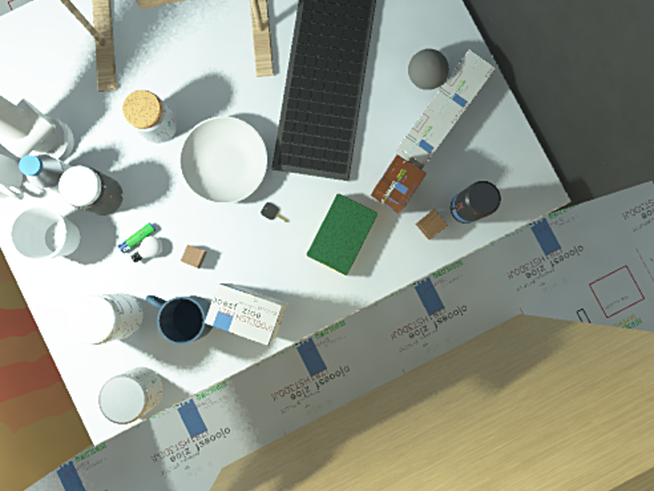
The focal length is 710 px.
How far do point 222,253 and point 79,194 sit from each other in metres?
0.25

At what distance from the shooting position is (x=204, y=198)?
1.14 metres

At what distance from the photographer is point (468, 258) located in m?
1.94

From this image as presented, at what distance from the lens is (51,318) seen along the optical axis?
45.96 inches

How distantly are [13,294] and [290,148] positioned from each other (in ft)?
2.27

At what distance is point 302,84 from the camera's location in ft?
3.86

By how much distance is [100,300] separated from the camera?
1018mm

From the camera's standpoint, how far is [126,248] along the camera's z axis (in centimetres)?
115.8

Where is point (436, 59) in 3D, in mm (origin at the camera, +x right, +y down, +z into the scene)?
(176, -299, 1131)

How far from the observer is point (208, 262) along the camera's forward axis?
1.18 meters

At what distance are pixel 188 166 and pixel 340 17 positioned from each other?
358 millimetres

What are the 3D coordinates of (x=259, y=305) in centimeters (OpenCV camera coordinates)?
(-9.5, 8.5, 100.7)

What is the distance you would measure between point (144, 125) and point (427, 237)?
48.6 cm

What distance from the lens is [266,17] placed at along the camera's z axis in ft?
3.90

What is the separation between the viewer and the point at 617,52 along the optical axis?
0.86 m

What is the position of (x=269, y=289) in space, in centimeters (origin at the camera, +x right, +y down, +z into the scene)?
(-9.6, 7.3, 117.3)

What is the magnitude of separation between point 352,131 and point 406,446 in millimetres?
546
